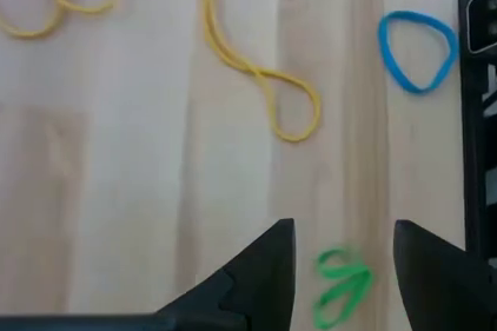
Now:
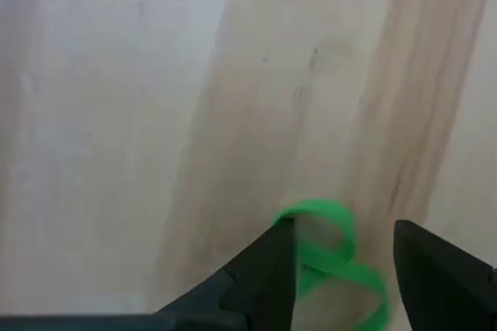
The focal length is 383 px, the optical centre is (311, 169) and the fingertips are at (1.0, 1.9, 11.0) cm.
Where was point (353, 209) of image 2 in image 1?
[350, 244]
